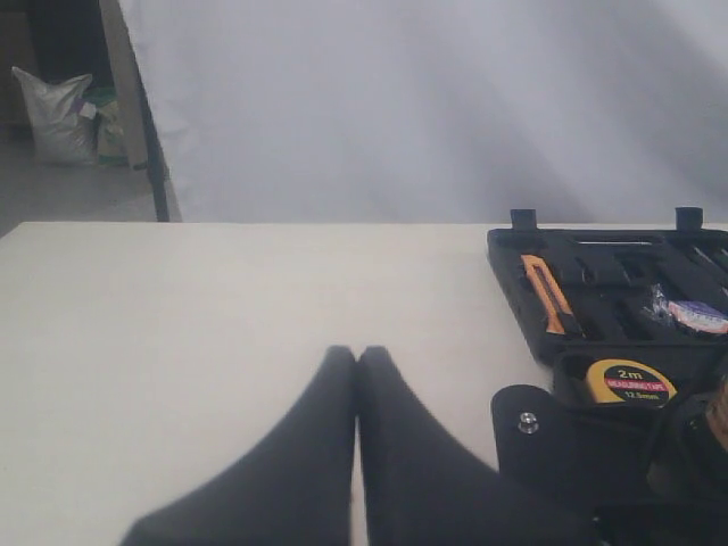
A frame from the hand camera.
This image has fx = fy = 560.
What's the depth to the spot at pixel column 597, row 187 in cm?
67.8 centimeters
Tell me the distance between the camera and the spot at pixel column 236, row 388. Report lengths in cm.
44.2 centimeters
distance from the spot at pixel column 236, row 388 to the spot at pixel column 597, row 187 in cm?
48.5 centimeters
